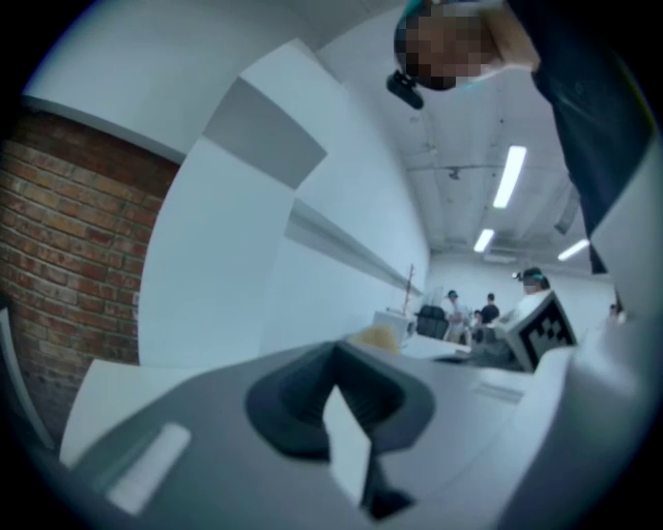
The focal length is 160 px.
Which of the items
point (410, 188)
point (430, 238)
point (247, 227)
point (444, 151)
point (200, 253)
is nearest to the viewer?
point (200, 253)

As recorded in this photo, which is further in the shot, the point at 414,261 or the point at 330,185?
the point at 414,261

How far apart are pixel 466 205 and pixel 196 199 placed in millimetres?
3646

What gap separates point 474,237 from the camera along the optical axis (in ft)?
10.17

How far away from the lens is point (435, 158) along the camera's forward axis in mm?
1573

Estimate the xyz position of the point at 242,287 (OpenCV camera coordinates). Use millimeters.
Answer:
(-292, 73, 471)

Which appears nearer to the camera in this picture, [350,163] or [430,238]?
[350,163]

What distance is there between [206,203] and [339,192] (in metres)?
0.66

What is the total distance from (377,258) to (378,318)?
512mm

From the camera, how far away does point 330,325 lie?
1095 millimetres

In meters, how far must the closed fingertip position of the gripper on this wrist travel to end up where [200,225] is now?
0.48

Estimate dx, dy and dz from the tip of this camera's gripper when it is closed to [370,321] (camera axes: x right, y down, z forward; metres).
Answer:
(0.409, 0.559, 1.502)

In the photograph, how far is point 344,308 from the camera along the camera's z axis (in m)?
1.21

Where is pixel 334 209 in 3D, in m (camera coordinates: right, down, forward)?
(0.012, -0.297, 0.809)

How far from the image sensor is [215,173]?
0.36m

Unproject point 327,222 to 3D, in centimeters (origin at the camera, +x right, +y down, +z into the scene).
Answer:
(-2.1, -23.0, 81.6)

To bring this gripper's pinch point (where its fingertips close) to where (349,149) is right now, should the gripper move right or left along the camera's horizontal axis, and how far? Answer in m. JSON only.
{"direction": "right", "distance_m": 0.108}

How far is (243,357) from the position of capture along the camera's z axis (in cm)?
47.3

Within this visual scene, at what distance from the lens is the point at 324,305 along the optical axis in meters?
1.03

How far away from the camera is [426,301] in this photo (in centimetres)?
395.9

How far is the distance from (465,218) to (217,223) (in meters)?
4.00

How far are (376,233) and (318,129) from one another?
84.3 cm

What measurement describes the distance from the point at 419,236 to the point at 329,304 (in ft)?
7.99

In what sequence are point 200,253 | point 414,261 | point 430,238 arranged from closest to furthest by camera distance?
point 200,253 → point 414,261 → point 430,238

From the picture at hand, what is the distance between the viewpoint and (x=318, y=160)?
51.8cm

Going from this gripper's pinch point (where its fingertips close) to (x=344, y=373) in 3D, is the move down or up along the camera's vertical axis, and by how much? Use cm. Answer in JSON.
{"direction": "down", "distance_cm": 2.0}

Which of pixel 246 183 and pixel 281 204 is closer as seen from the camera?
pixel 246 183
